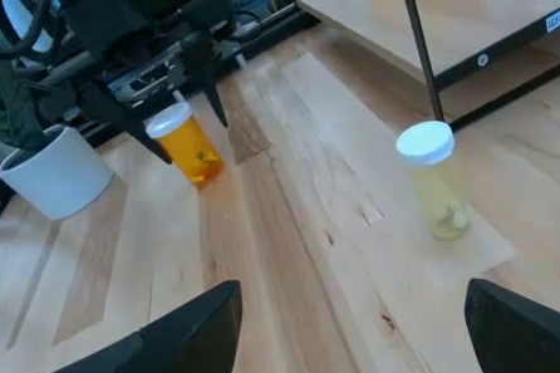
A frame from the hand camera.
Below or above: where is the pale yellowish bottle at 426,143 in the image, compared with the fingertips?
above
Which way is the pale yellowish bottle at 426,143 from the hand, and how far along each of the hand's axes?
right: 4.1 cm, then up: 2.5 cm, then forward: 9.5 cm
